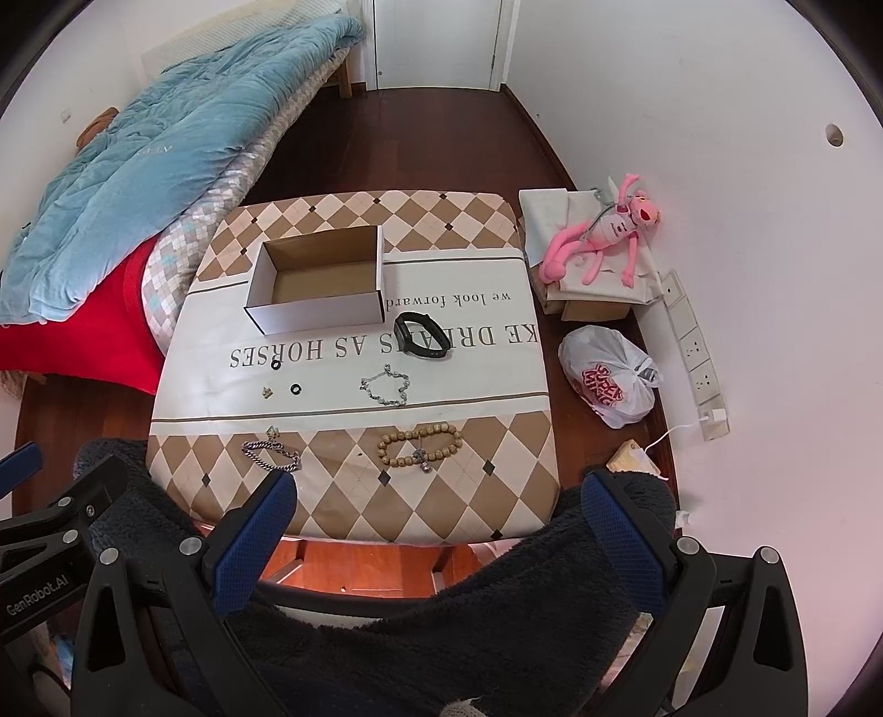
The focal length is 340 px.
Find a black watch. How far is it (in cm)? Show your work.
Location: (406, 342)
Edges: (394, 330), (449, 341)
Apparent size = sqrt((449 - 394)**2 + (341 - 330)**2) = 56 px
Real size ~ 7.2 cm
Distance = focal length * real size / apparent size = 340 * 7.2 / 56 = 43.7 cm
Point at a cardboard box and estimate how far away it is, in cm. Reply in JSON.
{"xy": [320, 279], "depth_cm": 48.1}
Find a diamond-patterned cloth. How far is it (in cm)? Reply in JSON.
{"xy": [498, 488], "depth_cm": 37.9}
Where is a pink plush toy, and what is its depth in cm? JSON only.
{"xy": [633, 220], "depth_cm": 75.7}
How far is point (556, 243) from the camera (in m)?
0.850
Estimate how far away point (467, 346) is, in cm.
45.0
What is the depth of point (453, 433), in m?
0.399
